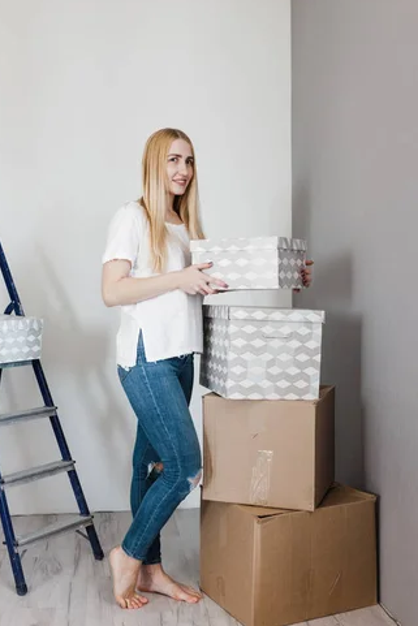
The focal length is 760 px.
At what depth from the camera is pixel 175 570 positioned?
8.69 feet

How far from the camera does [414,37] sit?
6.63 ft

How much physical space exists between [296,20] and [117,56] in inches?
31.5

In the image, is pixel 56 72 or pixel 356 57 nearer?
pixel 356 57

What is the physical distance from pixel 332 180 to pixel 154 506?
1327 mm

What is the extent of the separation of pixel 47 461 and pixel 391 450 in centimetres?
165

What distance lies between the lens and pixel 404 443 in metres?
2.14

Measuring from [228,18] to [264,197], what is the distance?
816 mm

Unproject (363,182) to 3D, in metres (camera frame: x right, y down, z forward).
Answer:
(0.50, -0.42, 2.43)

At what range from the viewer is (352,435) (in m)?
2.55

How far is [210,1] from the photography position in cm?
335

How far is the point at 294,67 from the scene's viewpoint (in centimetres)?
332

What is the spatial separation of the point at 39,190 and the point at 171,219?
43.4 inches

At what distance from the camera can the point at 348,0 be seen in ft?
8.46

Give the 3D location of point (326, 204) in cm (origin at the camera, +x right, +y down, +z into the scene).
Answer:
(44, -41, 285)

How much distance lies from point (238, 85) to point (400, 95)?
1373mm

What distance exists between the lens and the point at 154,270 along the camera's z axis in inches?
89.2

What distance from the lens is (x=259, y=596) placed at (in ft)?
7.00

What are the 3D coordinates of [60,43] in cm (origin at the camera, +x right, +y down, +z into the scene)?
(-65, -117, 326)

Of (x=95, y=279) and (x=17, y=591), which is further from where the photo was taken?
(x=95, y=279)

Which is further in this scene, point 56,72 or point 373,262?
point 56,72
